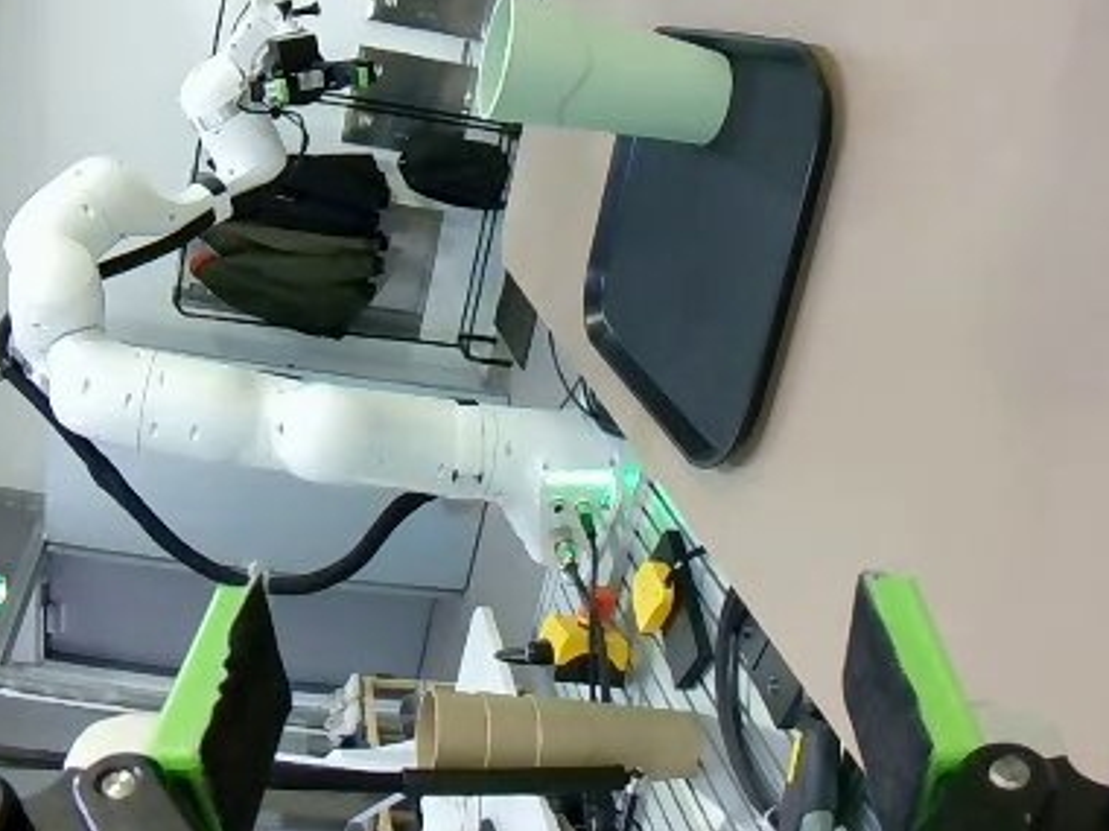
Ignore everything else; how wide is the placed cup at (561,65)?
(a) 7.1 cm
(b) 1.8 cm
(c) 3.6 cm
(a) 7.1 cm

